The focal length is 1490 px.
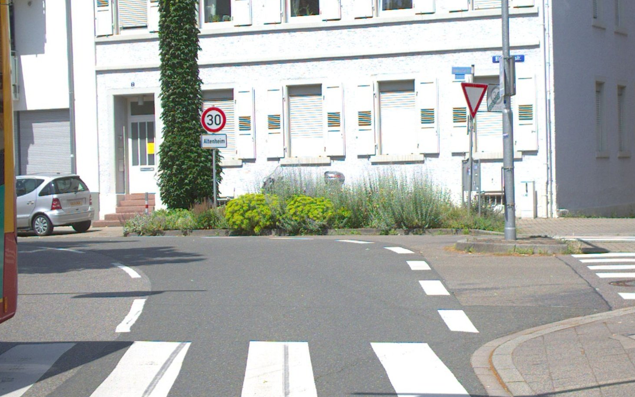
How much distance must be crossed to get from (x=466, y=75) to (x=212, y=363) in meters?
27.0

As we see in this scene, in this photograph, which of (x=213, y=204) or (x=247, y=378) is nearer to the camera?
(x=247, y=378)

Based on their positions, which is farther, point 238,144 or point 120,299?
point 238,144

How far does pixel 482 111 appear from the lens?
30.4 meters

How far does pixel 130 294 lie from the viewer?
1677cm

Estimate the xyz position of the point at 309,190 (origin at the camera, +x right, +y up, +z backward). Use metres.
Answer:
(-0.17, 0.17, -32.33)

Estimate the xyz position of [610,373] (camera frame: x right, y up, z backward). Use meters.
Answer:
(2.07, -1.23, -10.53)

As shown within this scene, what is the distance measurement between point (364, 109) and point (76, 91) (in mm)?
8746

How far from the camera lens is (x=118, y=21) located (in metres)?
41.4

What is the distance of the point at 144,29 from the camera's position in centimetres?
4137

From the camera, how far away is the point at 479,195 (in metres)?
37.4

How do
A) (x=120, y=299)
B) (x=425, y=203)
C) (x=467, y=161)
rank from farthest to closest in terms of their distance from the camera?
(x=467, y=161) → (x=425, y=203) → (x=120, y=299)

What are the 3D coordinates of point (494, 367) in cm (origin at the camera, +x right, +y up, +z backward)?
(133, -126, -1125)

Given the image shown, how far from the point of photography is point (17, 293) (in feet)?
35.0

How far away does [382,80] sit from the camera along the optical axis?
3836cm

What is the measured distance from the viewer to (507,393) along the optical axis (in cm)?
1030

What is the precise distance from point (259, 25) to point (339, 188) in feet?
28.5

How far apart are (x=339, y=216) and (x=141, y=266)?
10858mm

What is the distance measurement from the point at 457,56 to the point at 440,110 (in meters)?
1.39

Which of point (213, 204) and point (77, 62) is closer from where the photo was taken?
point (213, 204)

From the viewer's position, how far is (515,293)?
16290mm

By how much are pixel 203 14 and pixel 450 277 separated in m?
18.3

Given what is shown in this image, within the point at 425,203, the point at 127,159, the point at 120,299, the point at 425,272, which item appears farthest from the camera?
the point at 127,159
